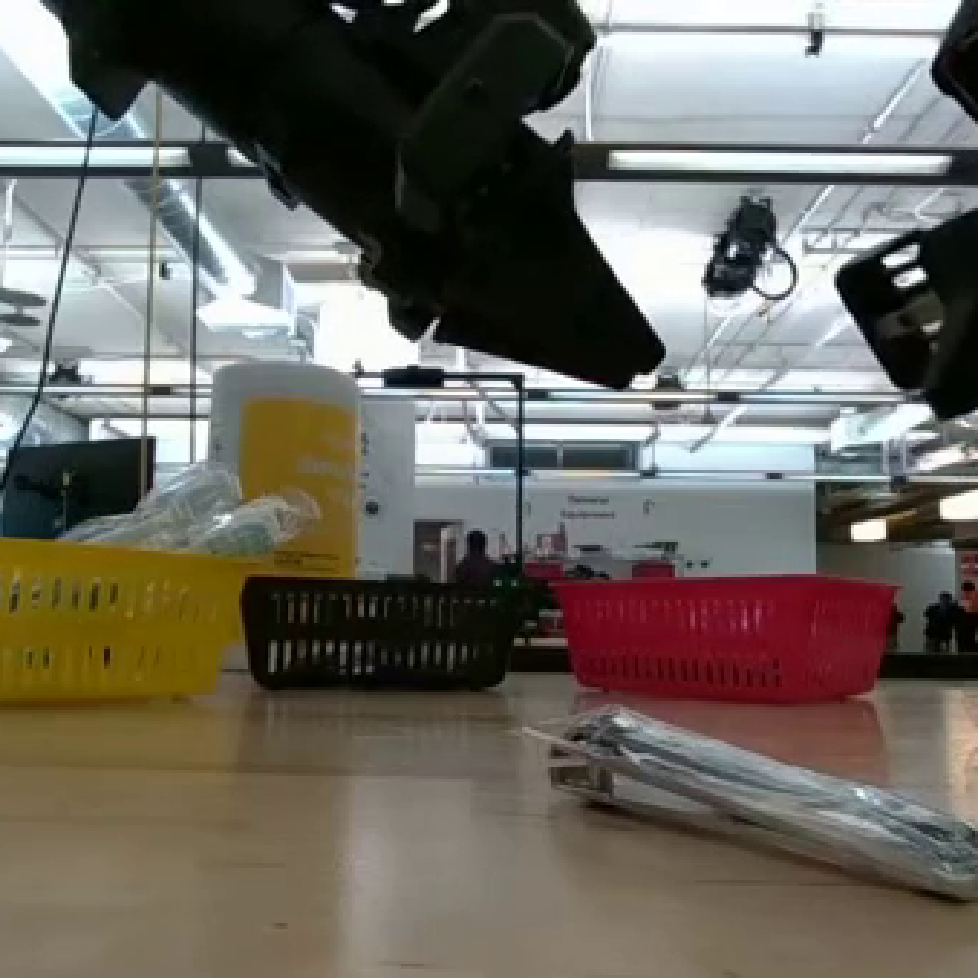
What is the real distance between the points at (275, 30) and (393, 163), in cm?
9.5
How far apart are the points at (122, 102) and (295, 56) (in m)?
0.076
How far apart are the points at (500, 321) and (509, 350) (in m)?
0.011
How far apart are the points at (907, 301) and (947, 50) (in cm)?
9.2
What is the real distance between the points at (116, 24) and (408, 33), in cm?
9.4
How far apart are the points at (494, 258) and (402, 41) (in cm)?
7.8
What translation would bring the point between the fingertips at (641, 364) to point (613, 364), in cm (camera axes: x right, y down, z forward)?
-0.8, -0.3, 1.6
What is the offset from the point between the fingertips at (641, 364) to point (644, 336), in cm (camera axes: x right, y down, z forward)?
-0.3, -0.6, -2.3
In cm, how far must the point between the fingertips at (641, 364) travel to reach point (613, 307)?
3.5
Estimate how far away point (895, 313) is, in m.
0.349
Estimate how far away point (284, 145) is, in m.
0.300
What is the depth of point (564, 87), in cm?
25.9
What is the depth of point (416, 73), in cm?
30.5
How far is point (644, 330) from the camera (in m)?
0.313
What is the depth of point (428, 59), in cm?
30.0
